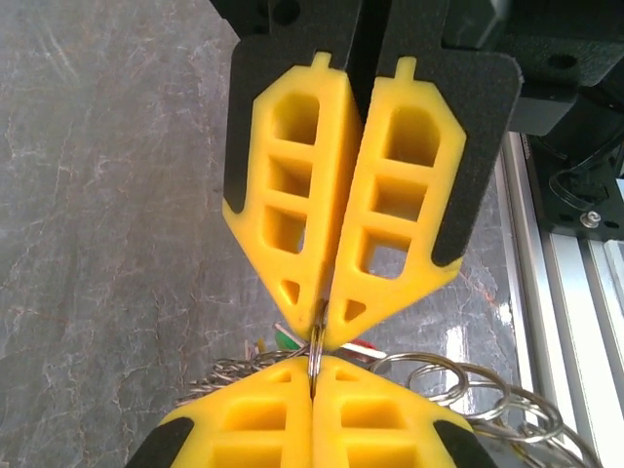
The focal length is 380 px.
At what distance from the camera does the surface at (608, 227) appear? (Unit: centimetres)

Somewhere near 30.0 cm.

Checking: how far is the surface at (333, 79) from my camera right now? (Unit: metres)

0.076 m or so.

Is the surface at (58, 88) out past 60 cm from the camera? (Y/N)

N.

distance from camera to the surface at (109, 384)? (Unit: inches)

Maybe 8.9 in.

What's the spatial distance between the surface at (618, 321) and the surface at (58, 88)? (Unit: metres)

Around 0.512 m.

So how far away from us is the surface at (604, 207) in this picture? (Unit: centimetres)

That's 30.9 cm.

